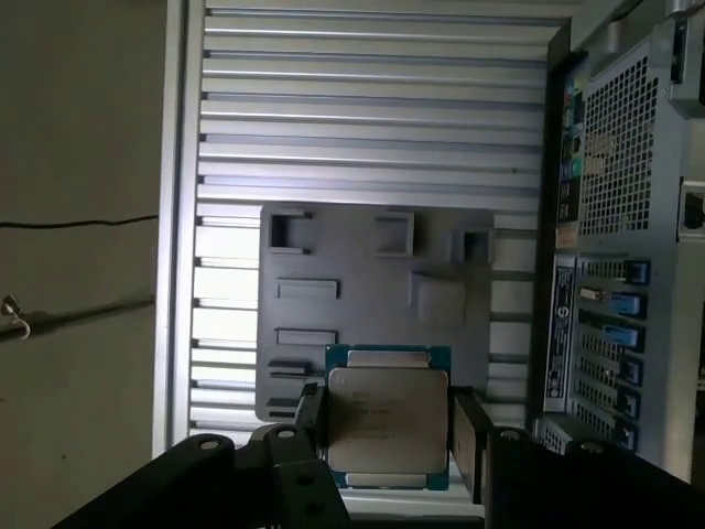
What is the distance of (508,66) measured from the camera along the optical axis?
40.5 centimetres

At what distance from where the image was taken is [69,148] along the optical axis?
4.105 feet

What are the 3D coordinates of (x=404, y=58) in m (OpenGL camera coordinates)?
(0.048, 0.199, -0.408)

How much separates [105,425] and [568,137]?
142.2 centimetres

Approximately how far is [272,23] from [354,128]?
127mm

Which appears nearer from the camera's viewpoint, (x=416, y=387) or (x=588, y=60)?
(x=416, y=387)

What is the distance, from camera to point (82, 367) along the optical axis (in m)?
1.272

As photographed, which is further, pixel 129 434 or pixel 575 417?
pixel 129 434

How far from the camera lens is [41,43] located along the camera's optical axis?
1.252 meters

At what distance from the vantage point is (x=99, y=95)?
1247 millimetres

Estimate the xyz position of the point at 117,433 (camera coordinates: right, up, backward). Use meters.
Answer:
(-0.703, -0.487, -1.283)

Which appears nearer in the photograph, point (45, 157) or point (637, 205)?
point (637, 205)

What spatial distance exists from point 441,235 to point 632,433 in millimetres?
215

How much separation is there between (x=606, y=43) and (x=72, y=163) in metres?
1.378

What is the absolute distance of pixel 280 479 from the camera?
0.091 metres

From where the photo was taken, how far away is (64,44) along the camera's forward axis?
1.250 m

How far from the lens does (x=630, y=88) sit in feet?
0.944

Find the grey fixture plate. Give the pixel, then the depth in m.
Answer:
[364, 277], 0.409 m

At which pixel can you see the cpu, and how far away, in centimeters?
(388, 423), 15.6 centimeters
